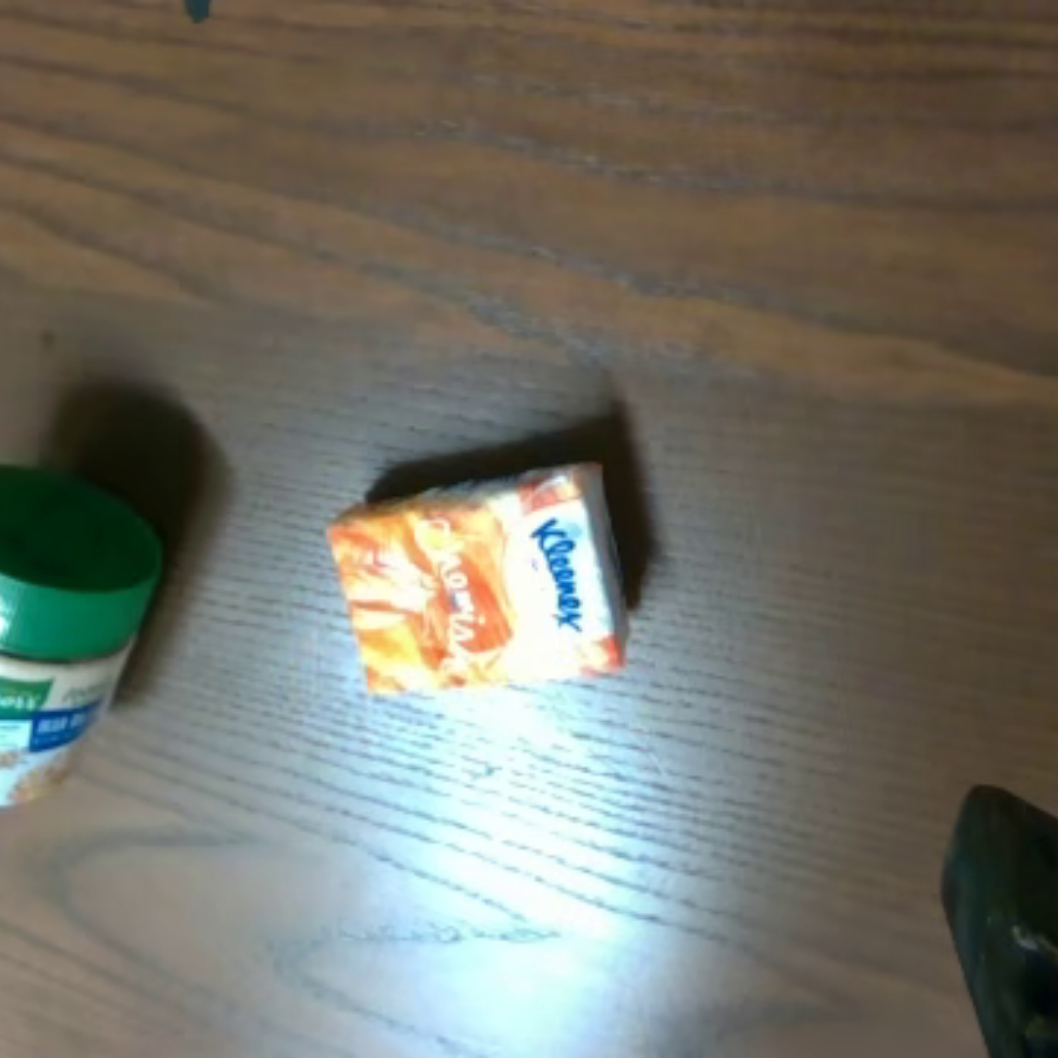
| length estimate for the orange packet at (477, 562) | 0.073 m. |
| Distance (the orange packet at (477, 562), the green-lidded jar at (33, 568)) | 0.120 m. |
| distance camera to the green-lidded jar at (33, 568) | 0.256 m. |
| the orange packet at (477, 562) grip opening | 0.051 m. |
